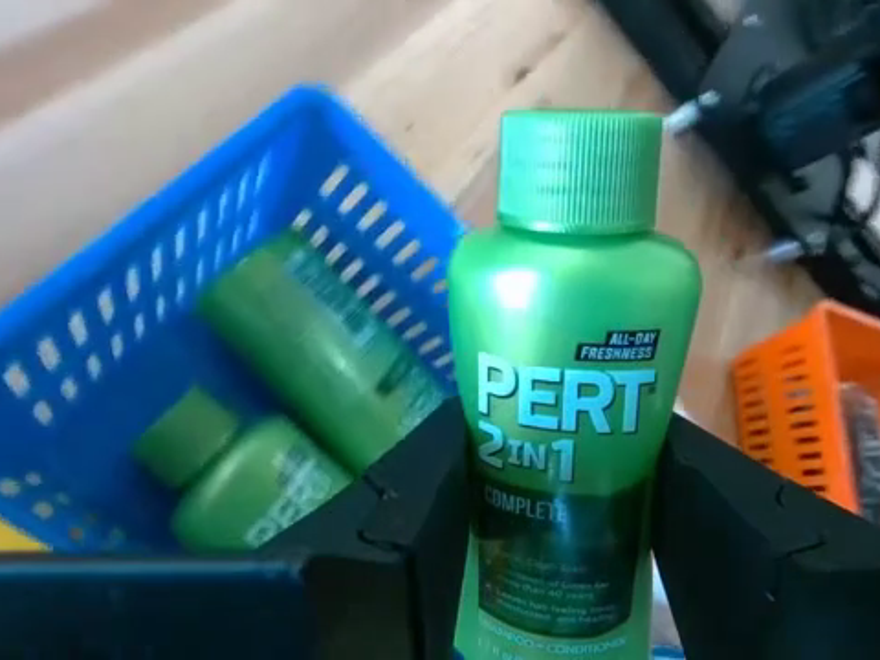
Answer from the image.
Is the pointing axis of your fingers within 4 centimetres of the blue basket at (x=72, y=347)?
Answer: No
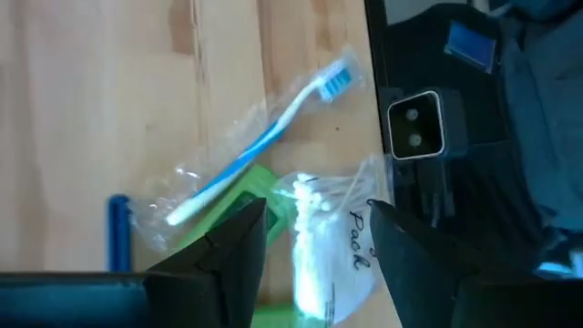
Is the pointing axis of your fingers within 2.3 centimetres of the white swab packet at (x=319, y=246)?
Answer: No
